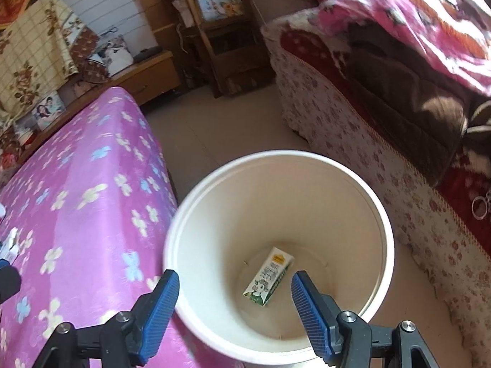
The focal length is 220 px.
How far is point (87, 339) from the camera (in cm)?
6.0
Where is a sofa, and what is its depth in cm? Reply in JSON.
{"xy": [354, 113], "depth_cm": 39.8}
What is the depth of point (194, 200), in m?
0.288
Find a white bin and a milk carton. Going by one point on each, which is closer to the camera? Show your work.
White bin: at (385, 249), depth ≈ 18.7 cm
Milk carton: at (268, 276), depth ≈ 41.7 cm
Depths: 18.7 < 41.7
Closer: white bin
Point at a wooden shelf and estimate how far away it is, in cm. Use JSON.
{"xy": [219, 35], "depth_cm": 96.0}
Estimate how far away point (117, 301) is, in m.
0.144
